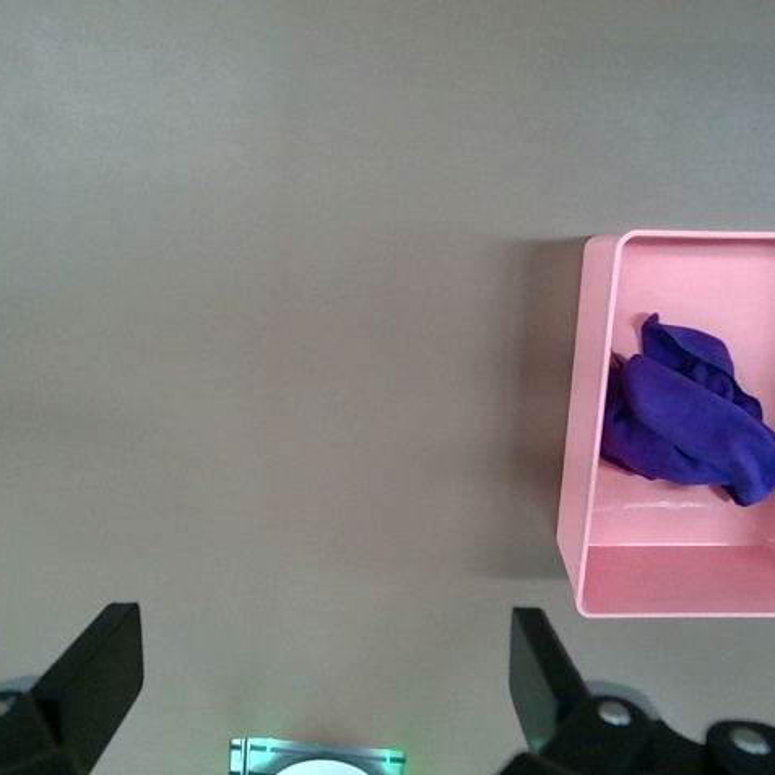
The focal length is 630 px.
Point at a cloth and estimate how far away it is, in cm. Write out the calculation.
Position in the image: (683, 423)
Opposite edges: (683, 482), (730, 356)
Size in pixels = √((730 - 683)² + (482 - 356)²) = 134 px
Actual size ≈ 12.0 cm
Distance from the camera = focal length × actual size / size in pixels = 630 × 12.0 / 134 = 56.4 cm
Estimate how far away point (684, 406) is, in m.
0.53
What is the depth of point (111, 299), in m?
0.55
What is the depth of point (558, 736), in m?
0.10
